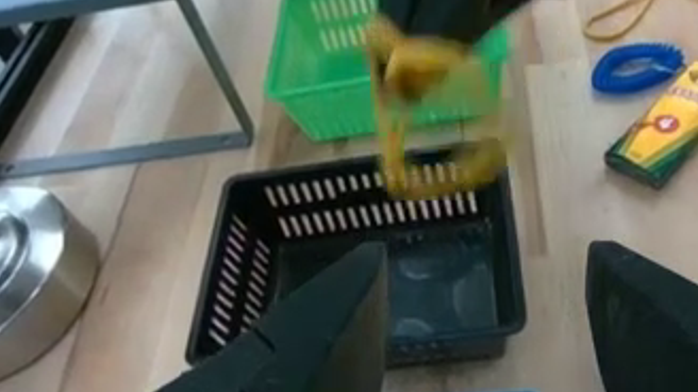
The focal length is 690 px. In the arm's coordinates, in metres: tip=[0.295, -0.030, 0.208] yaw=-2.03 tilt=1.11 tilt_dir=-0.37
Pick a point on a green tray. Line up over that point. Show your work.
Green tray: pixel (324, 13)
Where the gripper would land: below the picture
Offset right in the picture ~ -0.123 m
Offset up in the picture ~ 0.353 m
Picture right, in the arm's axes = (cos(yaw), sin(yaw)) = (cos(-2.03), sin(-2.03)) = (-0.443, -0.896)
Picture up, in the arm's axes = (-sin(yaw), cos(yaw)) = (0.896, -0.443)
Move = offset right * picture right + offset up * picture up = -0.123 * (-0.443, -0.896) + 0.353 * (0.896, -0.443) = (0.371, -0.046) m
New position = tip + move = (0.295, -0.030) + (0.371, -0.046) = (0.666, -0.076) m
Length of the move = sqrt(0.371**2 + (-0.046)**2) = 0.374 m
Already lined up (within 0.02 m)? 0.374 >= 0.02, so no
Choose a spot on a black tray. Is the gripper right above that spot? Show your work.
Black tray: pixel (301, 214)
Where the gripper would land: below the picture
Offset right in the picture ~ -0.121 m
Offset up in the picture ~ 0.180 m
Picture right, in the arm's axes = (cos(yaw), sin(yaw)) = (cos(-2.03), sin(-2.03)) = (-0.443, -0.896)
Picture up, in the arm's axes = (-sin(yaw), cos(yaw)) = (0.896, -0.443)
Move = offset right * picture right + offset up * picture up = -0.121 * (-0.443, -0.896) + 0.180 * (0.896, -0.443) = (0.215, 0.029) m
New position = tip + move = (0.295, -0.030) + (0.215, 0.029) = (0.510, -0.001) m
Length of the move = sqrt(0.215**2 + 0.029**2) = 0.217 m
Lined up (within 0.02 m)? 0.217 >= 0.02, so no
